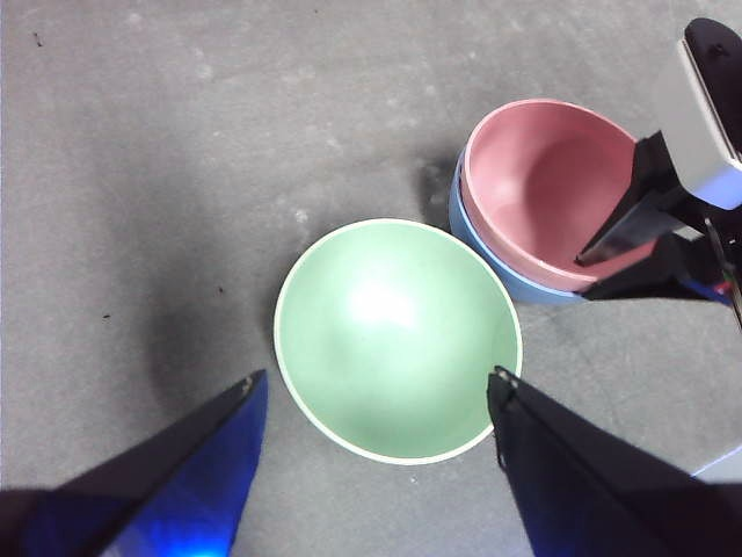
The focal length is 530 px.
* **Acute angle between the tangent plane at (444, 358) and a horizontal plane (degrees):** 47°
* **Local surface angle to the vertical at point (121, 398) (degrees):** 90°
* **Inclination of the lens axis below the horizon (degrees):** 63°
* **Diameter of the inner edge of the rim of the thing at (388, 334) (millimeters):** 139 millimeters
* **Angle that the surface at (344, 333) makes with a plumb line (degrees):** 72°
